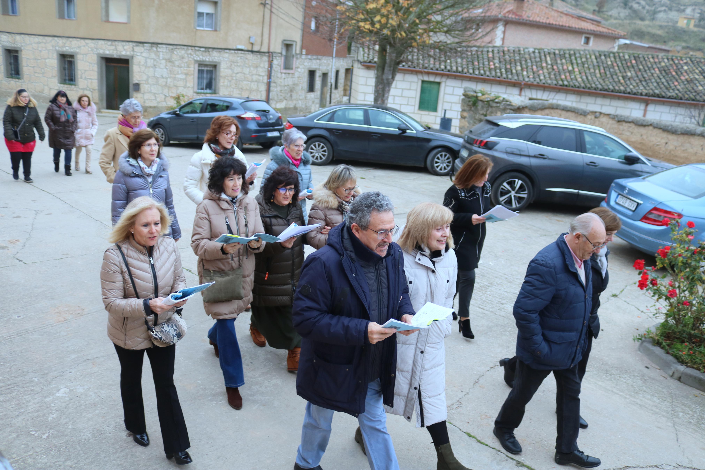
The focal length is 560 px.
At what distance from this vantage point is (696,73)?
27109mm

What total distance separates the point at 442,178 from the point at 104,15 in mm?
16842

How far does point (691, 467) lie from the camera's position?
3.96 m

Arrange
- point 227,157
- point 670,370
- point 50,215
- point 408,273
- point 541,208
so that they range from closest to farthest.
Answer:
point 408,273
point 227,157
point 670,370
point 50,215
point 541,208

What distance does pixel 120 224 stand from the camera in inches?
124

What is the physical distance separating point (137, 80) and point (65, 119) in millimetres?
13746

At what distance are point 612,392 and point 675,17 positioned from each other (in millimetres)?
79369

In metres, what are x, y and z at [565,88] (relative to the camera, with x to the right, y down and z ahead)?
(10.24, -7.07, 26.91)

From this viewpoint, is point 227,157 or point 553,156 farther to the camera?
point 553,156

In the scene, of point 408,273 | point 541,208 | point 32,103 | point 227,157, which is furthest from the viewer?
point 541,208

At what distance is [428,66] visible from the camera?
2877 cm

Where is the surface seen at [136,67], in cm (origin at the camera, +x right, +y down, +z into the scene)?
(-885, -688, 2291)

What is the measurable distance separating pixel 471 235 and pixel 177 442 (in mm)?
3200

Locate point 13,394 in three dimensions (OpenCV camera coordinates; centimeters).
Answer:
(-241, 114, 397)

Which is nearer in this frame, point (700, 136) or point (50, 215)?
point (50, 215)

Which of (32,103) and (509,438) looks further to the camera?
(32,103)

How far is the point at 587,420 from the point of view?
445cm

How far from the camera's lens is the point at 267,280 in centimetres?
441

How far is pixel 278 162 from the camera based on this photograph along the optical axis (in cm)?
570

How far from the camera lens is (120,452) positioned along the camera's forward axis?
349 cm

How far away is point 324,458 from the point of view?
12.1 ft

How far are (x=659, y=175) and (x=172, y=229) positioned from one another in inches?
305

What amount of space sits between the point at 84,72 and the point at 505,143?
19492 mm
